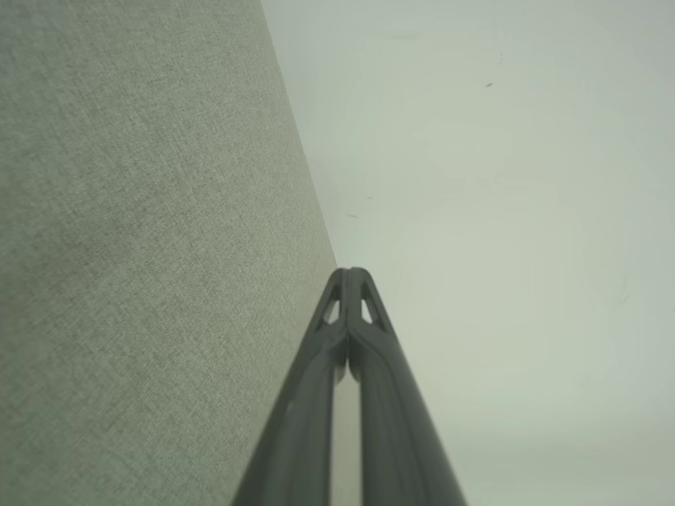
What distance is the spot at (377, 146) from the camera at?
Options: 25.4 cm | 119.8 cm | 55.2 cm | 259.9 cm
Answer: 55.2 cm
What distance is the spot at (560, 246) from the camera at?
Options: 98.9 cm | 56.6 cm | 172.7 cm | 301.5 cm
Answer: 56.6 cm
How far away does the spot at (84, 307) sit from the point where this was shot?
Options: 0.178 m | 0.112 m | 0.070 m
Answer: 0.112 m
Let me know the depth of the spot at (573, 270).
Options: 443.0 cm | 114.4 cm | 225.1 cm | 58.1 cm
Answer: 58.1 cm
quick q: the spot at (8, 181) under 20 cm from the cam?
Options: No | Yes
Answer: Yes
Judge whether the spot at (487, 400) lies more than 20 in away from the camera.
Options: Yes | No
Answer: Yes
